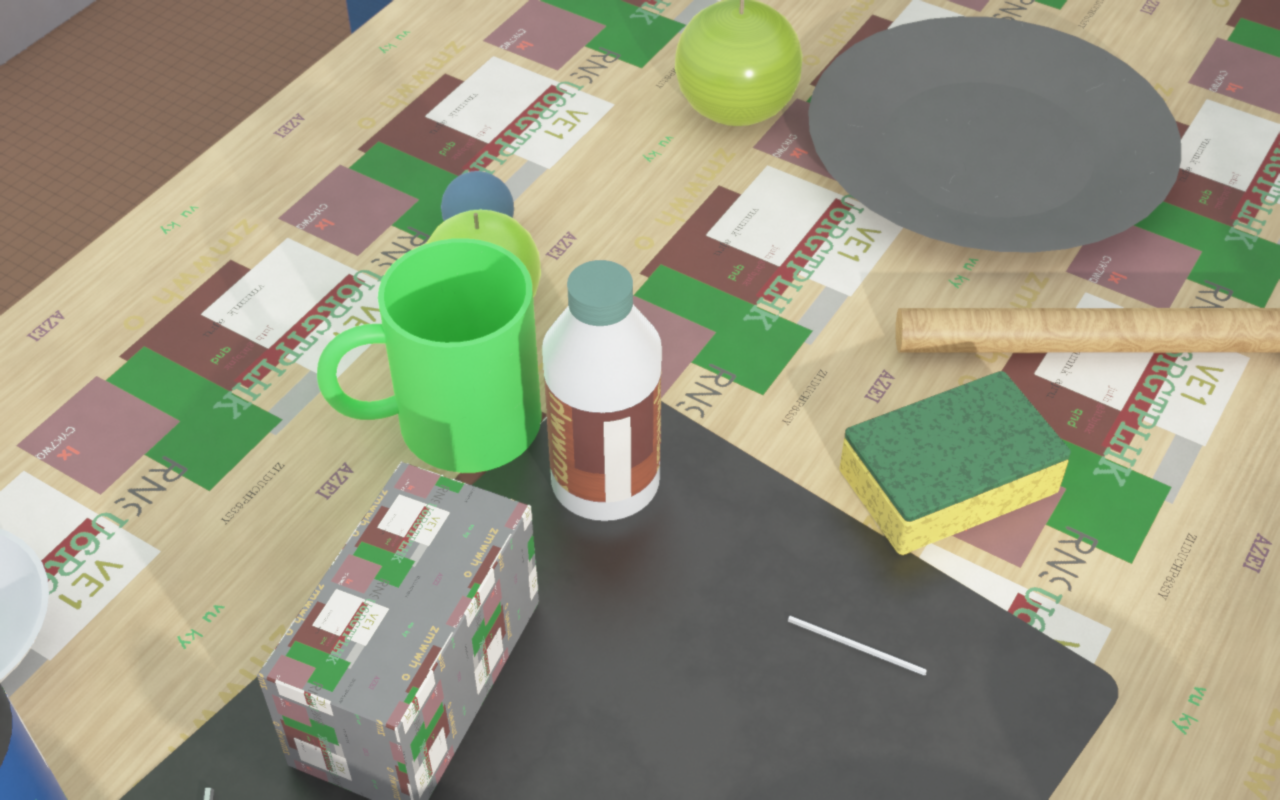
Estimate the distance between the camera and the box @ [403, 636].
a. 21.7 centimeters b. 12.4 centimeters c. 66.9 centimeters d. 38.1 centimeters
c.
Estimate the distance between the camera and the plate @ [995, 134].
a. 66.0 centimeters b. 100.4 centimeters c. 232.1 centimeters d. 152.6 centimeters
b.
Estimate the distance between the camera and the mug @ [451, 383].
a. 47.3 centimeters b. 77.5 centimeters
b.
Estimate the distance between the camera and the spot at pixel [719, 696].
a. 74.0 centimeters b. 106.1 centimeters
a.
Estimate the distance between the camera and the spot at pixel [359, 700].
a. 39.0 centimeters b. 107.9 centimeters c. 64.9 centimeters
c.
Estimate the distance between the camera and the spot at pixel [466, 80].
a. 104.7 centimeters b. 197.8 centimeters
a.
